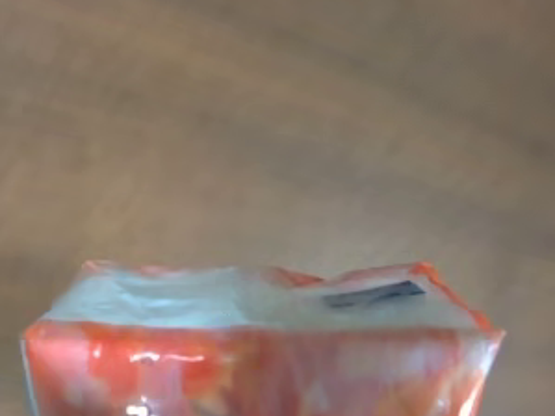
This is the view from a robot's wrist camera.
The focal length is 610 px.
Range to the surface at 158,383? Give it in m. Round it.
0.06
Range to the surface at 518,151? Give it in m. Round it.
0.31
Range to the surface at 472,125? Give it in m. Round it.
0.29
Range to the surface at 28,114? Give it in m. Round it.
0.19
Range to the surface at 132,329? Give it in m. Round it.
0.07
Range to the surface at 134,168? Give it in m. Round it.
0.20
